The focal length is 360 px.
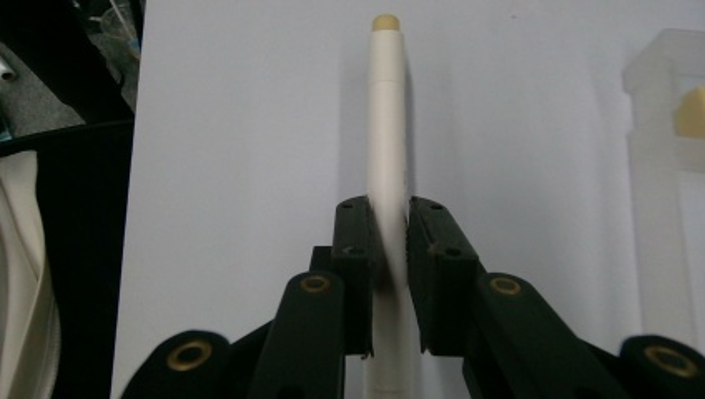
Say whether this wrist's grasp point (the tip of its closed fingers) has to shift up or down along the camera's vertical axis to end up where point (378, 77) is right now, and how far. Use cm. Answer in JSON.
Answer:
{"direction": "up", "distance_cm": 4.0}

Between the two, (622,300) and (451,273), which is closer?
(451,273)

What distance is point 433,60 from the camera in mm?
147

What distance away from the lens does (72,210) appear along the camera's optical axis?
0.817ft

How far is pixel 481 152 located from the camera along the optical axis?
5.29 inches

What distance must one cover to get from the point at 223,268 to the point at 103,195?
19.2 cm

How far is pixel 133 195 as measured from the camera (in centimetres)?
13.5

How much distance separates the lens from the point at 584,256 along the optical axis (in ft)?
0.398

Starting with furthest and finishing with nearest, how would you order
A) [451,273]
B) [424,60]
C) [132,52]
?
[132,52]
[424,60]
[451,273]

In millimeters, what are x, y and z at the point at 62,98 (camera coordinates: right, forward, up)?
(-325, 403, 113)

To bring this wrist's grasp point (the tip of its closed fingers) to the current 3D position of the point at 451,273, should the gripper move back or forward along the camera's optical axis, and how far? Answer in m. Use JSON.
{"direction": "back", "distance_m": 0.043}

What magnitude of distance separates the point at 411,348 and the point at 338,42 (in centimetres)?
12.2

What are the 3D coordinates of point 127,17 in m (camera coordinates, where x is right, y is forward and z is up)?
(-0.627, 1.001, 0.508)

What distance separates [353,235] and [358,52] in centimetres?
9.8

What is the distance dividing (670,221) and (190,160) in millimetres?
163

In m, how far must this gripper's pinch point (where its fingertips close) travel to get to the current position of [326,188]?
0.029

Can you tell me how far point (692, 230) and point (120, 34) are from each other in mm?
1259

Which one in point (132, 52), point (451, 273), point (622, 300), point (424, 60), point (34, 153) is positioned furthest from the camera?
point (132, 52)

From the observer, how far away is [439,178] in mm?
132

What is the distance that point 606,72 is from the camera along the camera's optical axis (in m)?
0.143

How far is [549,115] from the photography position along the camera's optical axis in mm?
138

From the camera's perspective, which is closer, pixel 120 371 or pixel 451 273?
pixel 451 273

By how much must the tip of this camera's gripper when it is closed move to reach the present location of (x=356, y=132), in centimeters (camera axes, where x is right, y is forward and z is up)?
(-0.7, 2.7, 3.2)

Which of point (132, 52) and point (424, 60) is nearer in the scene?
point (424, 60)

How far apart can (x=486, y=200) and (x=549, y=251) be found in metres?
0.027

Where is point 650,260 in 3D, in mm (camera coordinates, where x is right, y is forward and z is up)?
(95, 114, -19)

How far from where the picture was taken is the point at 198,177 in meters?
0.136
